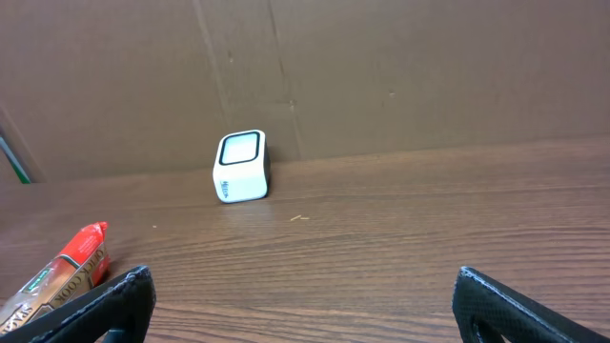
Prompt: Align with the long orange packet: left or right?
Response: left

